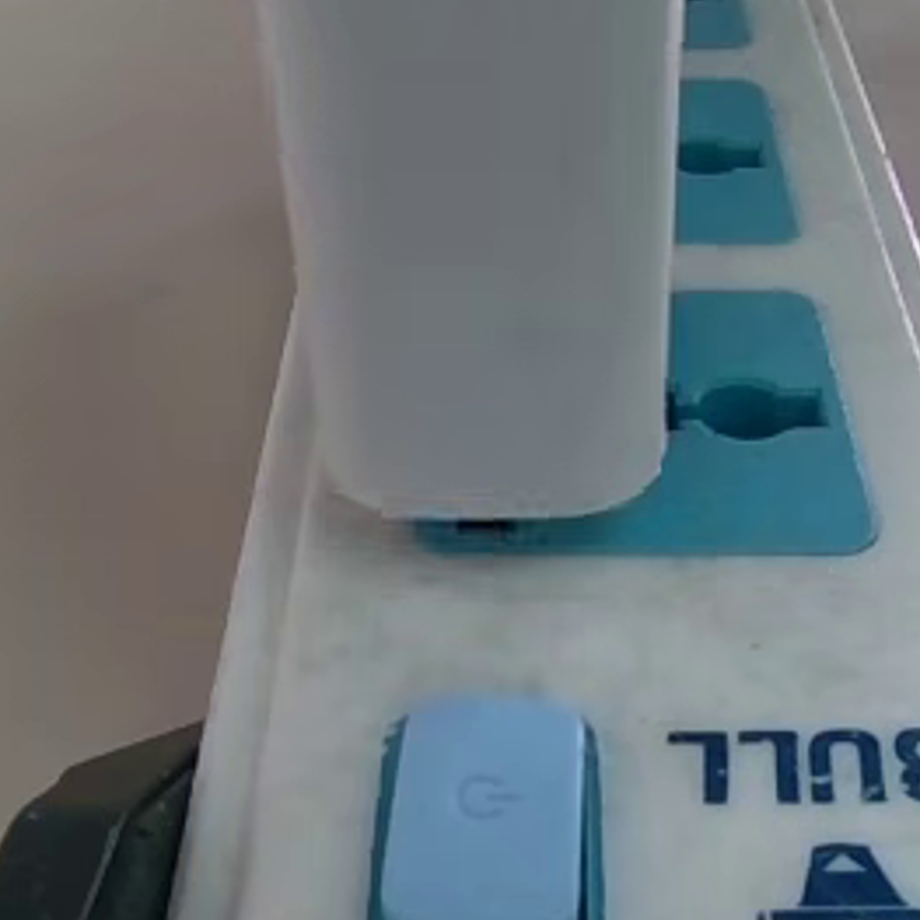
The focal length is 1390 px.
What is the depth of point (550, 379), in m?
0.09
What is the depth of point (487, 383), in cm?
8.9
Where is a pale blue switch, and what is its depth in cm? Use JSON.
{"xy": [480, 883], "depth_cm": 7.5}
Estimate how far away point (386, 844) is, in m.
0.08
